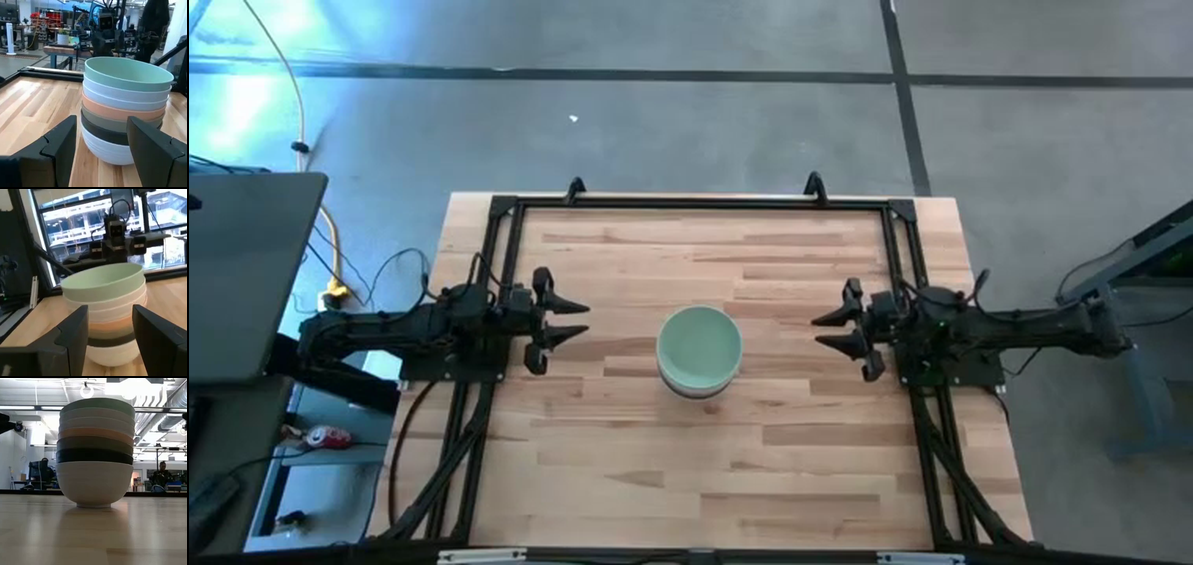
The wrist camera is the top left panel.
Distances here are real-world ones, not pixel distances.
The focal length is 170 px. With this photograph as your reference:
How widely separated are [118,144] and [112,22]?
0.418m

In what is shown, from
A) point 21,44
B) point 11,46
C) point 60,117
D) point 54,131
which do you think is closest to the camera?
point 54,131

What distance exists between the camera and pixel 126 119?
0.823 feet

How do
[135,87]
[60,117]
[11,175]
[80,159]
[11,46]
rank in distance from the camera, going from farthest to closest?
[11,46] > [60,117] > [80,159] > [135,87] > [11,175]

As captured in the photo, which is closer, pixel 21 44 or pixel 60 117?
pixel 60 117

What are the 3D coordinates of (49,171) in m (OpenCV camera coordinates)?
(-0.014, 0.024, 0.051)

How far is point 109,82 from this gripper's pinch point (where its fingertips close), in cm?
13.1

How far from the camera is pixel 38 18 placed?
5.269m

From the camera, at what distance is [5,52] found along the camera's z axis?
17.907 feet

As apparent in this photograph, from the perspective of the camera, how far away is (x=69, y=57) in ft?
6.531

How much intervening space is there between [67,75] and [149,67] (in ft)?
1.743

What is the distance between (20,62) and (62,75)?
425.4 centimetres

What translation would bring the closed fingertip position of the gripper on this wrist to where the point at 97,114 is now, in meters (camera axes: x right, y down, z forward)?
(-0.001, 0.013, 0.152)

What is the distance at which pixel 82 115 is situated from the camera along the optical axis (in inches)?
11.51

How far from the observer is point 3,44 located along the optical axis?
589.0 centimetres

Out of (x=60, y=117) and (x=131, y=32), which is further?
(x=131, y=32)

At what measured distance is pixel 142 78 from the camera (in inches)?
13.50

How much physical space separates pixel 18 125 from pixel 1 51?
236.52 inches

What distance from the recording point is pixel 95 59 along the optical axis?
1.086 feet

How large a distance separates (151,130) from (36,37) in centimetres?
618.9

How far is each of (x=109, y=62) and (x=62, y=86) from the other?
38.5 cm

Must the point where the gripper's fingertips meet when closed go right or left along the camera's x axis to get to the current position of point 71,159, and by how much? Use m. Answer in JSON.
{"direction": "left", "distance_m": 0.019}

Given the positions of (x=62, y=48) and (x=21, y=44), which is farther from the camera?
(x=21, y=44)

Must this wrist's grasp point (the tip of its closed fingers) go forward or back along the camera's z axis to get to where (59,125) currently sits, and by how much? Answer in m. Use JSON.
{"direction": "back", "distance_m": 0.023}

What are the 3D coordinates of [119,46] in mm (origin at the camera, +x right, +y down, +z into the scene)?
(82, -147, 534)

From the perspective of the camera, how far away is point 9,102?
0.519 meters

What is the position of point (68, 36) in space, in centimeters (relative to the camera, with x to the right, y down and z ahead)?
(-30.0, -69.4, 203.0)
